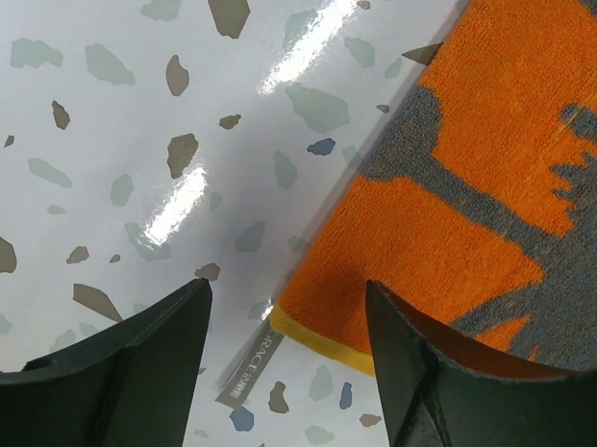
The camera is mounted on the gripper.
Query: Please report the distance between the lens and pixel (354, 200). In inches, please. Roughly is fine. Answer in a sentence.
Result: Along the camera's viewing axis, pixel (354, 200) is 6 inches out.
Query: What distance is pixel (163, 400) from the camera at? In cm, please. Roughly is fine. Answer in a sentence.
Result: The distance between the lens and pixel (163, 400) is 10 centimetres.
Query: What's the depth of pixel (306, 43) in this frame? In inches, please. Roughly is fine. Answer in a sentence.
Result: From the viewpoint of this photo, pixel (306, 43) is 6 inches away.
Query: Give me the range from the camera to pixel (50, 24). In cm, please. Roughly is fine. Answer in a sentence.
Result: Relative to the camera, pixel (50, 24) sits at a depth of 14 centimetres.
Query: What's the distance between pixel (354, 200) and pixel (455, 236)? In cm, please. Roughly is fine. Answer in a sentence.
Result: A string stretched from pixel (354, 200) to pixel (455, 236) would measure 5 centimetres.
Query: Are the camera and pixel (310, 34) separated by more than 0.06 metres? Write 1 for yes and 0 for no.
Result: 1
